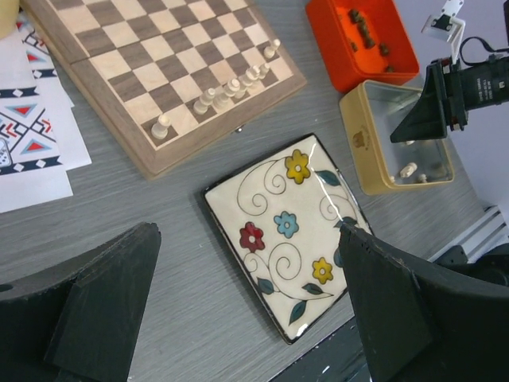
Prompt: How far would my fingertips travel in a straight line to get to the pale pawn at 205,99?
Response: 0.243m

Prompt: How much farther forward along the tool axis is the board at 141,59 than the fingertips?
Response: 0.268m

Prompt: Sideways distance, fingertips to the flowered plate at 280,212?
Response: 0.038m right

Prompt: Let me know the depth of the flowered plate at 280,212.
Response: 0.413m

